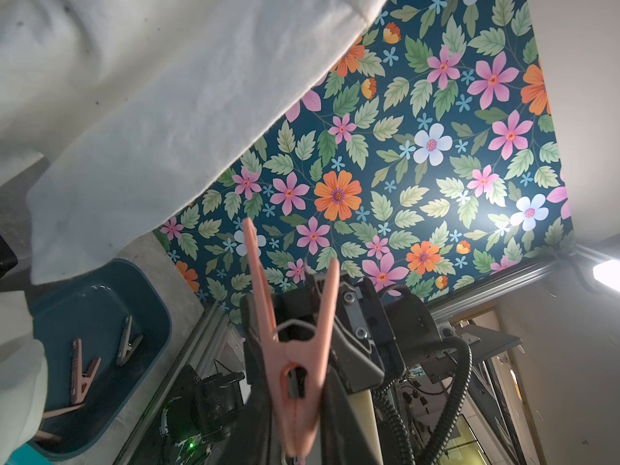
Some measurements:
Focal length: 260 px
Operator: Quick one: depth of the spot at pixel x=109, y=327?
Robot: It's roughly 43 cm from the lens.
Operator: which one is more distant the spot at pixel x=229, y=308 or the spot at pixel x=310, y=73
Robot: The spot at pixel x=229, y=308 is further.
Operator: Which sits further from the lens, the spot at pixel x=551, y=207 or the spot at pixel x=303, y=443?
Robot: Probably the spot at pixel x=551, y=207.
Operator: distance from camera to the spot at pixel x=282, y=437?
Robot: Roughly 7 cm.
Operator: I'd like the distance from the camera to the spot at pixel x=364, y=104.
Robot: Approximately 59 cm.
